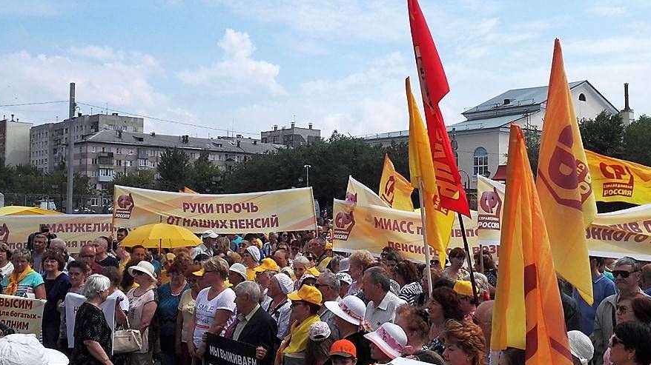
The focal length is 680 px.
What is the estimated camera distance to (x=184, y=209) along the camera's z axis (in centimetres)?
1365

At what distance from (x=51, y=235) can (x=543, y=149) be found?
44.0 feet

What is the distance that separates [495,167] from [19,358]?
70916 millimetres

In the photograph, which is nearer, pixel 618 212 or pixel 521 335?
pixel 521 335

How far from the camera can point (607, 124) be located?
47772mm

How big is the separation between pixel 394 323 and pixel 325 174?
63025 millimetres

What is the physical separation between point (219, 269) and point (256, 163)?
67.3 m

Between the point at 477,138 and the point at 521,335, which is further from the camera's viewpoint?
the point at 477,138

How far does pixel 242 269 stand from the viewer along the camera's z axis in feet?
24.4

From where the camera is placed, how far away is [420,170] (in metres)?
6.92

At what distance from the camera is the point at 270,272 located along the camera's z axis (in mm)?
8514

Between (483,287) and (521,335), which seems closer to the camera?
(521,335)

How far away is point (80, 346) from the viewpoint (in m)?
6.21

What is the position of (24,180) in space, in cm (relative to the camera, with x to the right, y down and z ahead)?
(-3272, -23, 7621)

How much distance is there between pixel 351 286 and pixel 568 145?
391 cm

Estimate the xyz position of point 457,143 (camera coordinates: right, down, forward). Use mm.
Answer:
(14684, -4358, 75392)

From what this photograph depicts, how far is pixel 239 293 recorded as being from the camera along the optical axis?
20.4 ft

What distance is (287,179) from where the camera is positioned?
7045 centimetres

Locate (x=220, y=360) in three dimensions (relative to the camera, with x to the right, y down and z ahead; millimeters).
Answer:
(-977, 1661, 6426)

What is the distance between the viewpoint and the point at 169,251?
46.5 ft

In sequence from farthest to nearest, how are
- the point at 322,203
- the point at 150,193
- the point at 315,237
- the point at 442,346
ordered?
1. the point at 322,203
2. the point at 315,237
3. the point at 150,193
4. the point at 442,346

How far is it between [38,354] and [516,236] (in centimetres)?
226

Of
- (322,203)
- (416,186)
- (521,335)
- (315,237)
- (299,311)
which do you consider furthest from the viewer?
(322,203)
